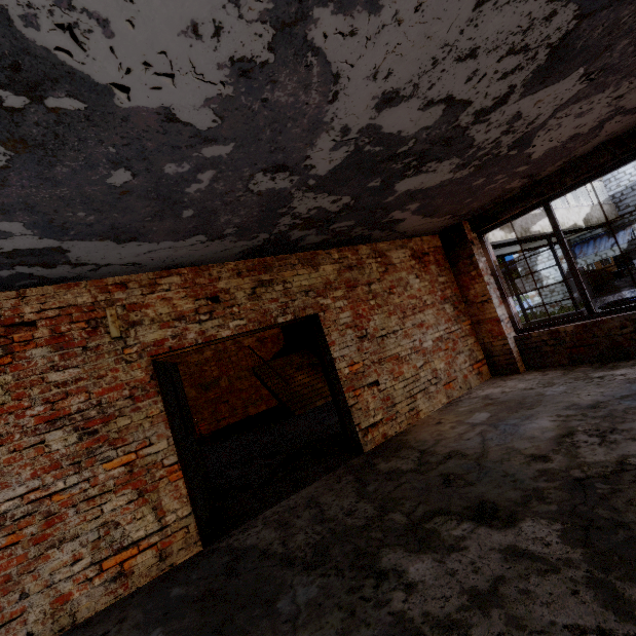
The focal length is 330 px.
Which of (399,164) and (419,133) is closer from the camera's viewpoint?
(419,133)

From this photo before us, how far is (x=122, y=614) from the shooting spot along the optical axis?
2.89 meters

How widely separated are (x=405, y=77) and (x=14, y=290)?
4.06m

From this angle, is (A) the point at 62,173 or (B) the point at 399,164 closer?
(A) the point at 62,173

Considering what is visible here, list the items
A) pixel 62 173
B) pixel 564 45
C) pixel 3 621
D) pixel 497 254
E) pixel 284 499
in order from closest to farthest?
pixel 62 173 < pixel 564 45 < pixel 3 621 < pixel 284 499 < pixel 497 254

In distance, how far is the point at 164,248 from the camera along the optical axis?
3496 millimetres

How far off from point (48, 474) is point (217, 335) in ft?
6.91

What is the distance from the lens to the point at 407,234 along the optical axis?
6.31 meters

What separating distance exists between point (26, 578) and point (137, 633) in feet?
3.90

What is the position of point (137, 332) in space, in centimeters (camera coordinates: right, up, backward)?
(-209, -16, -377)

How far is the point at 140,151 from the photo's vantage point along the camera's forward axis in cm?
206

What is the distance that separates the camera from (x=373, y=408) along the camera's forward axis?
5175mm

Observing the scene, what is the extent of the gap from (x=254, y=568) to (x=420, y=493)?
1694 millimetres

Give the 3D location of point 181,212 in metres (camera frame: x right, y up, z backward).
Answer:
(-1.22, 0.95, -2.91)

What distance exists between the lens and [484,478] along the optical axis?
3.18 metres

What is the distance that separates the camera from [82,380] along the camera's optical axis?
3.41 m

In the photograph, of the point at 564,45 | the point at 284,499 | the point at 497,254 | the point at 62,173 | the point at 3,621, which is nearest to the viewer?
the point at 62,173

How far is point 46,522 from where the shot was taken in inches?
119

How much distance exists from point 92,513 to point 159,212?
9.73 feet

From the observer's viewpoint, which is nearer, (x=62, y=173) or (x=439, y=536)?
(x=62, y=173)

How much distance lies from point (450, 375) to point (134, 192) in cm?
580

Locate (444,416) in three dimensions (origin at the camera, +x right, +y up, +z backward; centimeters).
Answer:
(204, -159, -535)

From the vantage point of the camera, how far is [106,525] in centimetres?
323
